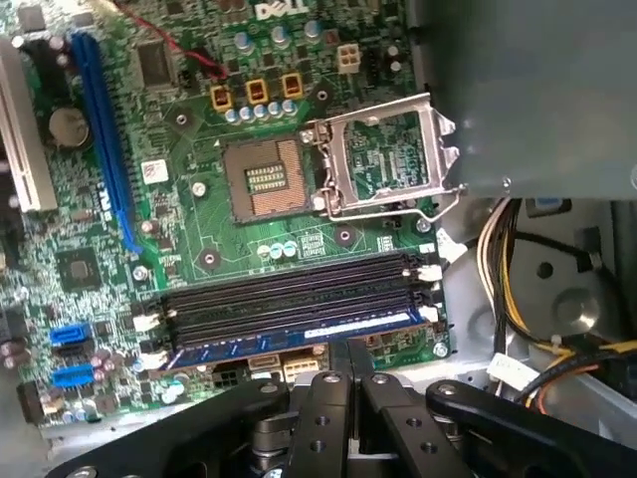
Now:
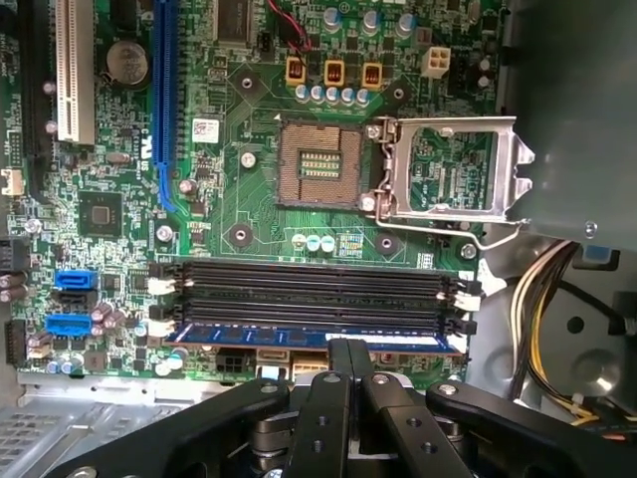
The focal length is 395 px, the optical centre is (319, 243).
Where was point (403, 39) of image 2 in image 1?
[314, 44]
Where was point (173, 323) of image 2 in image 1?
[165, 353]
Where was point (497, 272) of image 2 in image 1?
[457, 238]
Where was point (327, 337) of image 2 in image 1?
[307, 334]
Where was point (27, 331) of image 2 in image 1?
[38, 390]
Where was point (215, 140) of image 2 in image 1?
[165, 178]
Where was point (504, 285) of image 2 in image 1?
[464, 249]
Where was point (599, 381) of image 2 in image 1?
[582, 319]
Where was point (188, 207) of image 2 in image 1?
[156, 244]
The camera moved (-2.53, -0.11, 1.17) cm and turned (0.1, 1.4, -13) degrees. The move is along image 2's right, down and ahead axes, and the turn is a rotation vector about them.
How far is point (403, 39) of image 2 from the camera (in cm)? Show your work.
Match in image 1: (314, 44)
Lens distortion: small
With the camera's turn undone = (314, 44) rotated by (-0.1, -1.4, 13) degrees = (349, 48)
Disparity in x = 349 − 403 = -54 px
Pixels from centre = 349 − 319 = 30 px
Depth = (focal length × move right − pixels from centre × move ahead) / disparity = (395 × (-2.53) − 30 × 1.17) / (-54) = (-999.35 − 35.1) / (-54) = -1034.45 / (-54) = 19.2 cm
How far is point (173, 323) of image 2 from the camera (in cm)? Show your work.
Match in image 1: (165, 353)
Lens distortion: small
With the camera's turn undone = (165, 353) rotated by (-0.1, -1.4, 13) degrees = (133, 316)
Disparity in x = 133 − 173 = -40 px
Pixels from centre = 133 − 319 = -186 px
Depth = (focal length × move right − pixels from centre × move ahead) / disparity = (395 × (-2.53) − (-186) × 1.17) / (-40) = (-999.35 − (-217.62)) / (-40) = -781.73 / (-40) = 19.5 cm
